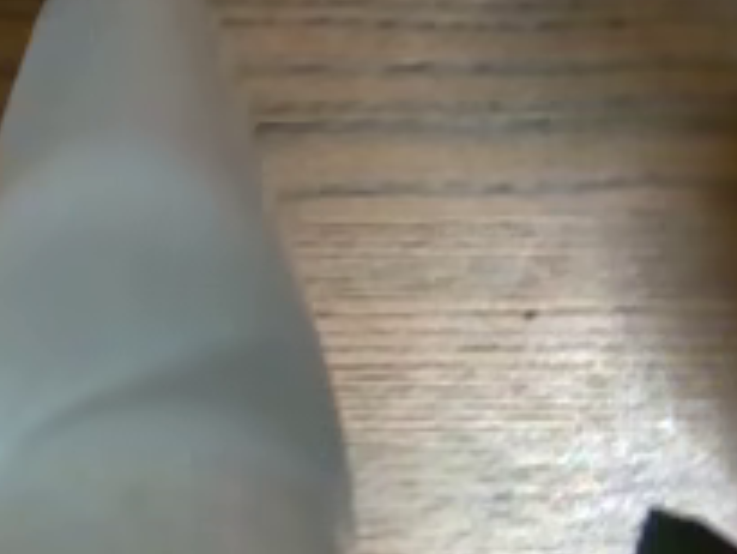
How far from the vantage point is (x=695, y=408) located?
8.22 inches

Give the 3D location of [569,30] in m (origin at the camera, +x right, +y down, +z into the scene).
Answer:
(0.028, -0.035, 0.176)

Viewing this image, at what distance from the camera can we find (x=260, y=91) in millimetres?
170

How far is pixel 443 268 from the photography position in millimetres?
189

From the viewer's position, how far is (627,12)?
176 millimetres

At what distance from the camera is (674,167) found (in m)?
0.189

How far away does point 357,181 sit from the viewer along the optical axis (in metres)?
0.180

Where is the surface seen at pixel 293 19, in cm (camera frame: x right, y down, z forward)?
(-1.1, -3.7, 16.7)

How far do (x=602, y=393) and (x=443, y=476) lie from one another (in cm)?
2.9

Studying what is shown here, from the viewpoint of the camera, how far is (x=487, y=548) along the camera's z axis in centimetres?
21.5

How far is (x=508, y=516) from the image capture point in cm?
21.2

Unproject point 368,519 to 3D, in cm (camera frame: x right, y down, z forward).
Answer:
(-0.1, 4.1, 20.8)

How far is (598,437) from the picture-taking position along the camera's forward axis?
20.8 centimetres

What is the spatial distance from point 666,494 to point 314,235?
3.06 inches
